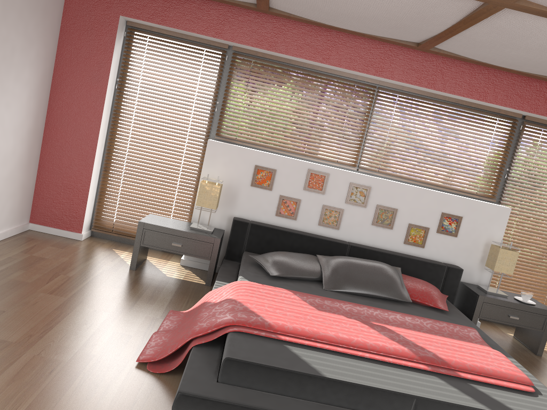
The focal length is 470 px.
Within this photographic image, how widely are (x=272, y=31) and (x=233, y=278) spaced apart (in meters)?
2.23

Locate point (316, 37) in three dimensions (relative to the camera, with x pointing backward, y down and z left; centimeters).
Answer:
(-429, -152, -39)

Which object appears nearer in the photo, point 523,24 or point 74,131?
point 523,24

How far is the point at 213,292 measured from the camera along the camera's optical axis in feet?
10.5

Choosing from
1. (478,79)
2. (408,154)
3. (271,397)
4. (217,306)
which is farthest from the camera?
(408,154)

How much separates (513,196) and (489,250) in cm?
70

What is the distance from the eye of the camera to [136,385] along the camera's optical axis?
2338 mm

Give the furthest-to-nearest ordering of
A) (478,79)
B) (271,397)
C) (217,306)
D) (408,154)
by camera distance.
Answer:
(408,154), (478,79), (217,306), (271,397)

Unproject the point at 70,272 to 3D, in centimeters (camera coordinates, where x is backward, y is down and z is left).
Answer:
(-363, 52, 156)

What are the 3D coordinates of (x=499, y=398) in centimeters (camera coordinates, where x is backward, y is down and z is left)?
(-240, 98, -115)

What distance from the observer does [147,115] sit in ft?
14.9

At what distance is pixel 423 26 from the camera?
3.40 metres

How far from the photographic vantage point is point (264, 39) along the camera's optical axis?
4287 mm

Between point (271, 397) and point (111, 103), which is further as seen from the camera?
point (111, 103)

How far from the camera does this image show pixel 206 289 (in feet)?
12.9

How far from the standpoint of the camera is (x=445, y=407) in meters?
2.22

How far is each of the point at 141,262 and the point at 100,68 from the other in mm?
1798

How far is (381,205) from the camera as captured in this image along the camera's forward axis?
4.41m

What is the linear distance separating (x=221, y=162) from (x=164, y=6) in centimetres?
147

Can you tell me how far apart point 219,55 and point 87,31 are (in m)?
1.20

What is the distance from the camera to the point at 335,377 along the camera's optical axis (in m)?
2.22

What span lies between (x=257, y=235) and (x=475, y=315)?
6.62 ft
